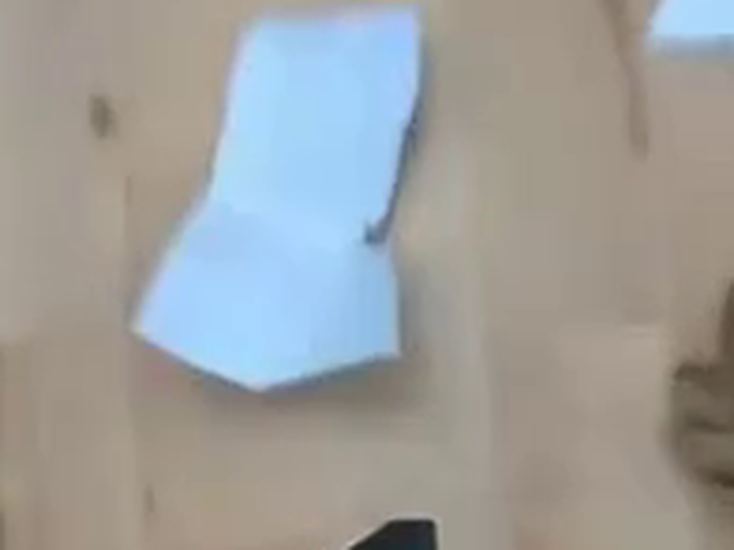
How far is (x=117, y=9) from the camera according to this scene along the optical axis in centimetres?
34.6

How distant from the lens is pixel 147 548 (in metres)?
0.30

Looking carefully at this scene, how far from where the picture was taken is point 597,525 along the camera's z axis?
284 millimetres

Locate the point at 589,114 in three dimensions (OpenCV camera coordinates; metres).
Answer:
(0.059, -0.042, 0.316)

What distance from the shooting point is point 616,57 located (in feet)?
1.05

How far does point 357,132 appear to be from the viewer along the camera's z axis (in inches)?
12.67

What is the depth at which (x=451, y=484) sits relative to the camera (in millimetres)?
293

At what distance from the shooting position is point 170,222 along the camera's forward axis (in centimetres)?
32.6

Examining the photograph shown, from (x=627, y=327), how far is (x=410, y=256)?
0.191 feet

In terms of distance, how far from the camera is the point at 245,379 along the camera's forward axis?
0.953 feet

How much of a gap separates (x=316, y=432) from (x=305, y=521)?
0.02 metres

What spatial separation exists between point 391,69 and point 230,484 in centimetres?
11.5

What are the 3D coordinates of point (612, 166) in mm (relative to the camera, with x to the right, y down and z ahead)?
(64, -28, 311)

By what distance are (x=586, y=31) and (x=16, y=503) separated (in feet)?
0.62

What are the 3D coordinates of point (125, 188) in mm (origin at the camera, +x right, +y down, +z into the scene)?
(-60, -22, 330)

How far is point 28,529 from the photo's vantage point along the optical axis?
12.06 inches
